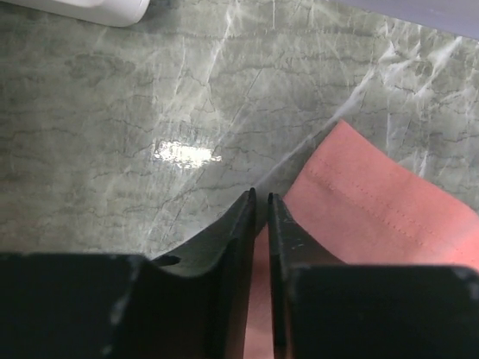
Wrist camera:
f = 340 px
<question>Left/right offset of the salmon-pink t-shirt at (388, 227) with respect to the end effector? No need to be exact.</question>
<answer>6 centimetres right, approximately.</answer>
